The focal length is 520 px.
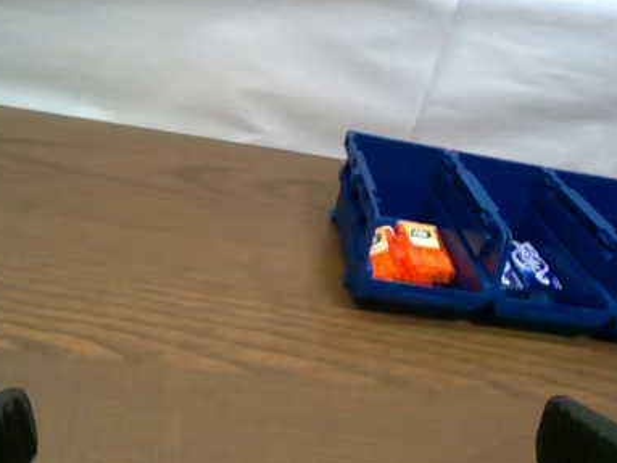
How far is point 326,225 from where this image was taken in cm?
50.2

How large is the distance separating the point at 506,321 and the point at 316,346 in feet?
0.55

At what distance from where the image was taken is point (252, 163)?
57.9cm

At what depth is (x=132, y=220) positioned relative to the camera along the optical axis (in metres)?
0.44

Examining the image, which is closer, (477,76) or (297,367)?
(297,367)

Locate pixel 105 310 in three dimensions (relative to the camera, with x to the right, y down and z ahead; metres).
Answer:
(-0.136, 0.053, 0.342)

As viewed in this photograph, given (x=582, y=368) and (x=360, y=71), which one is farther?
(x=360, y=71)

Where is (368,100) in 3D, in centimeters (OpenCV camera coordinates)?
(6.5, -14.3, 57.9)

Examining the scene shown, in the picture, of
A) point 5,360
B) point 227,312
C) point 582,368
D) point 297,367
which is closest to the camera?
point 5,360

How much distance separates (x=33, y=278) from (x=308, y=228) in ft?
0.78

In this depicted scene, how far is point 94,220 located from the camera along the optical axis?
1.398 feet

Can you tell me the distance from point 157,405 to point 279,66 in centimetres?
38.6

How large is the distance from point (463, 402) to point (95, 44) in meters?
0.50

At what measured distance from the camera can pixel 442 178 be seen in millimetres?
479

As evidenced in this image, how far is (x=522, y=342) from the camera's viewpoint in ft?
1.36

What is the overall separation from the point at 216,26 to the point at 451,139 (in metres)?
0.29

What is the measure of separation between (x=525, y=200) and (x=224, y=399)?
365 mm

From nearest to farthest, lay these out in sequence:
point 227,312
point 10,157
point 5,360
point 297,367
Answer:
point 5,360 → point 297,367 → point 227,312 → point 10,157

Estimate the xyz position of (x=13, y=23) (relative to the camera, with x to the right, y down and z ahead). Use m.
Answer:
(-0.313, -0.221, 0.533)

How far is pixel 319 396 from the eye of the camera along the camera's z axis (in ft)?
1.06

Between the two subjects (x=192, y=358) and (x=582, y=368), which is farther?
(x=582, y=368)

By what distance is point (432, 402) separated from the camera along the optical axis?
0.34 metres

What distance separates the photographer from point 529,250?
0.46 metres
